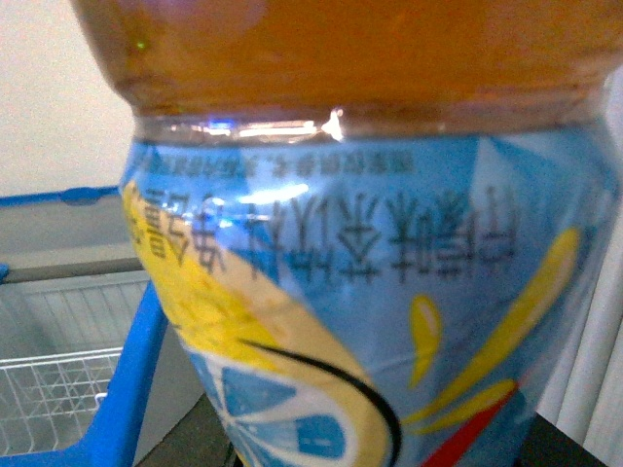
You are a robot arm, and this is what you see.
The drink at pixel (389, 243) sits 52 millimeters from the camera.
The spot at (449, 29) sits 55 millimeters from the camera.
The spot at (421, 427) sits 70 millimeters from the camera.
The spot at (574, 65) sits 67 millimeters from the camera.
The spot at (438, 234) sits 52 millimeters from the camera.
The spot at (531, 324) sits 62 millimeters from the camera.
